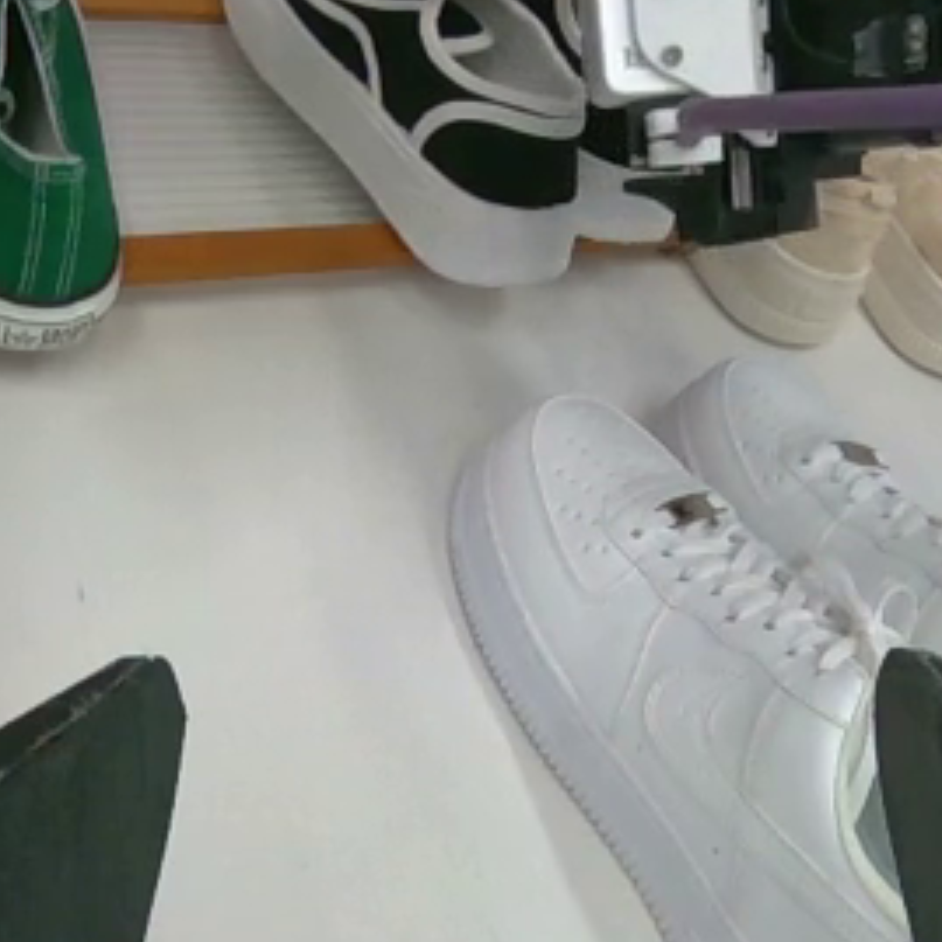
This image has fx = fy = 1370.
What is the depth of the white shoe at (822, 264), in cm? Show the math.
Actual span ≈ 8.5 cm
Opposite edges: (725, 311), (880, 238)
Span in the image = √((880 − 725)² + (311 − 238)²) = 171 px
Depth = focal length × actual span ÷ span in the image = 1370 × 8.5 ÷ 171 = 68.1 cm
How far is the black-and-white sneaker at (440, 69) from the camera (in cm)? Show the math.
Actual span ≈ 10.2 cm
Opposite edges: (340, 156), (518, 3)
Span in the image = √((518 − 340)² + (156 − 3)²) = 235 px
Depth = focal length × actual span ÷ span in the image = 1370 × 10.2 ÷ 235 = 59.5 cm
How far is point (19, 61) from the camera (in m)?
0.47
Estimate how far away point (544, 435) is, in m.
0.52
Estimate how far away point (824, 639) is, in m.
0.43
